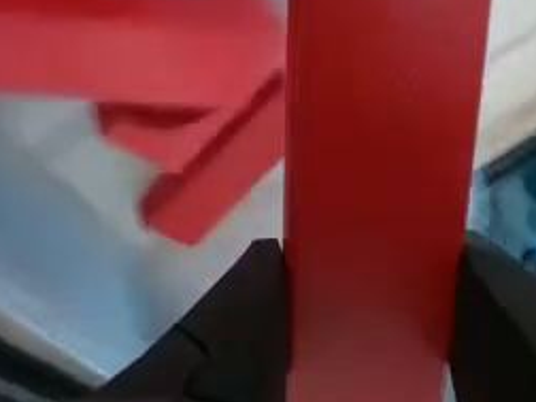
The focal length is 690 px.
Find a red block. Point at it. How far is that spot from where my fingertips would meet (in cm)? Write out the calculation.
Where the fingertips would meet: pixel (355, 272), depth: about 11.0 cm
Red block: pixel (383, 188), depth: about 8.9 cm
Ahead = object depth - fingertip depth = 8.9 - 11.0 = -2.1 cm
Right of the fingertips: about 0.2 cm
Down from the fingertips: about -1.4 cm
Straight-line distance = sqrt(ahead^2 + right^2 + down^2) = sqrt((-2.1)^2 + 0.2^2 + (-1.4)^2) = 2.5 cm
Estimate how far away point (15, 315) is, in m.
0.208
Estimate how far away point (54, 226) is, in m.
0.231
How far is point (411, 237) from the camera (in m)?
0.091
